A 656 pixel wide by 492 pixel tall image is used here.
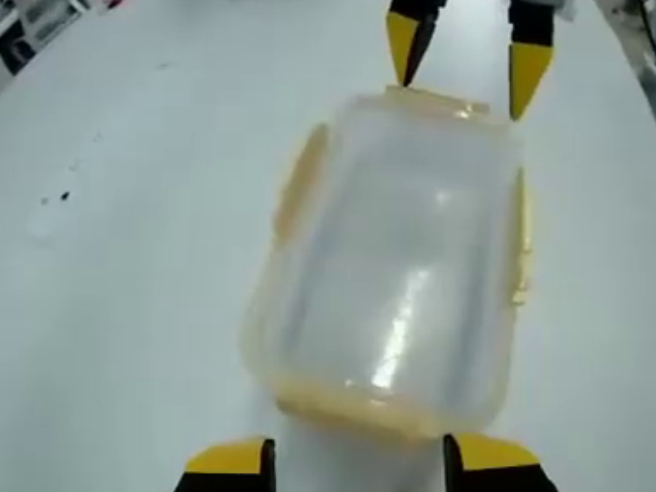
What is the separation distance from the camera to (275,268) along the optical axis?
0.230m

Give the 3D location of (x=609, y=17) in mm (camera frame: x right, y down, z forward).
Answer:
(2219, -1955, 1828)

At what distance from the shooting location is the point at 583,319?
0.644ft

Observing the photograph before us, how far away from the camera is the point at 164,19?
0.478 m

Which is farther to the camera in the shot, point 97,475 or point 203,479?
point 97,475

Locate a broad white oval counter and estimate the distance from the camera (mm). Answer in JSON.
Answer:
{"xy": [111, 286], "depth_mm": 241}

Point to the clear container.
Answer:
(392,266)

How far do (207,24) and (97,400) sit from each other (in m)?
0.488

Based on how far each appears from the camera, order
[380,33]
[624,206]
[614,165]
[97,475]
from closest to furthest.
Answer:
1. [97,475]
2. [624,206]
3. [614,165]
4. [380,33]

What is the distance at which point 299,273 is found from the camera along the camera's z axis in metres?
0.225

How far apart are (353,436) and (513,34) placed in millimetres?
235

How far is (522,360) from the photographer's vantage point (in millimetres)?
190

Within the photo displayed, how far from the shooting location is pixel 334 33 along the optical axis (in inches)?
14.94

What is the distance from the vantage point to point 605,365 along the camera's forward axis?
0.587 ft

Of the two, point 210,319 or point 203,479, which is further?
point 210,319

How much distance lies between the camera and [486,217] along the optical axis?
0.239 m

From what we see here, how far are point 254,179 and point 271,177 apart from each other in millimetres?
14

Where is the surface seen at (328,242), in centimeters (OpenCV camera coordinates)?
(0.0, -0.2, 23.4)

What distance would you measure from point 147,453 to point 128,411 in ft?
0.103
